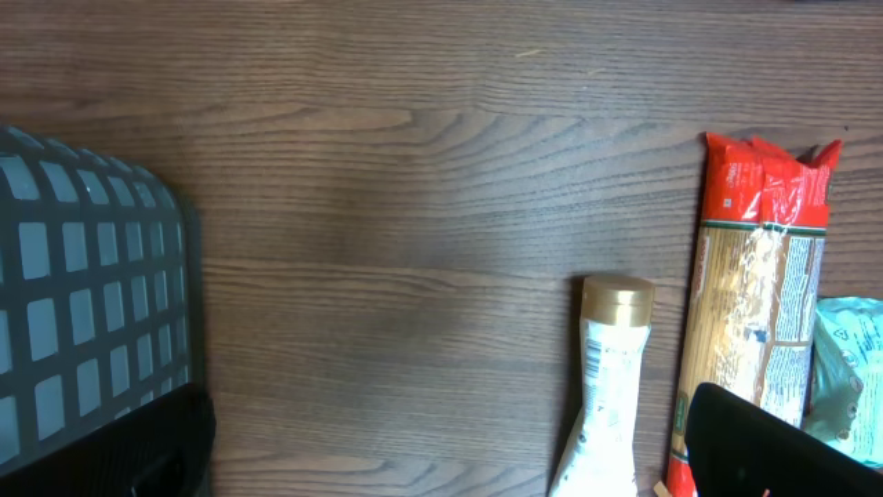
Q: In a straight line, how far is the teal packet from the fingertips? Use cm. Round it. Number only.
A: 38
